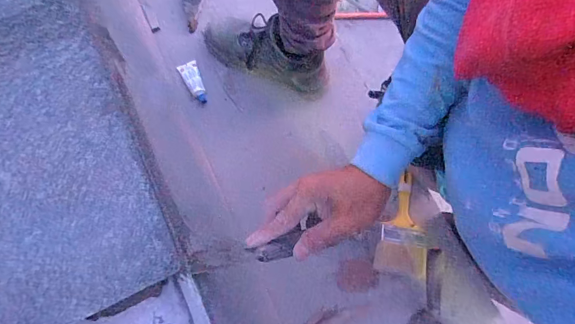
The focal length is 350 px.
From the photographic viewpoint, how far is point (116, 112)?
336mm

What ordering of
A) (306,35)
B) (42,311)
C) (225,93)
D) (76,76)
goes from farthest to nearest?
(225,93)
(306,35)
(76,76)
(42,311)

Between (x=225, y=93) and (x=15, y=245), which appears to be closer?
(x=15, y=245)

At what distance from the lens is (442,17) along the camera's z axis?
1.085 ft

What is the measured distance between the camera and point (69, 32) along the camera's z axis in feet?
1.147

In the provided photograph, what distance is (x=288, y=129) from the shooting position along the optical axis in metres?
0.855

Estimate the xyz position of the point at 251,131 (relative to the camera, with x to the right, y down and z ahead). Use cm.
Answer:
(-8.7, -7.3, 83.4)

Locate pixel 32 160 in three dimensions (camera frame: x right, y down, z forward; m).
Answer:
(-0.238, -0.001, 0.327)

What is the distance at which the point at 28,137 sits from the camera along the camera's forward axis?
1.087 ft

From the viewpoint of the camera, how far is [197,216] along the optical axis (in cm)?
74.8

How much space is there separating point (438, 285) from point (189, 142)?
62.0 centimetres

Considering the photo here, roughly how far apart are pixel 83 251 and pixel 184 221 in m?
0.418

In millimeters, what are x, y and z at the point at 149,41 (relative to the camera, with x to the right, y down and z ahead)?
(-338, -295, 844)

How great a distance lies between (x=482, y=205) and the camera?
299 millimetres

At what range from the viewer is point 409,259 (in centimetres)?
75.0

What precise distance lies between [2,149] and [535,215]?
442 millimetres

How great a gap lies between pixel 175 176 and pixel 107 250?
0.450m

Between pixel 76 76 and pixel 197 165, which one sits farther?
pixel 197 165

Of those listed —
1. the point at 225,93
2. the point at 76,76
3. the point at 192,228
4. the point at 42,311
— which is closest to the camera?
the point at 42,311

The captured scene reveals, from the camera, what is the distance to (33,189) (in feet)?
1.059

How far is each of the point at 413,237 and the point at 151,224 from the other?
22.90 inches

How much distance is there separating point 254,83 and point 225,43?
0.408ft
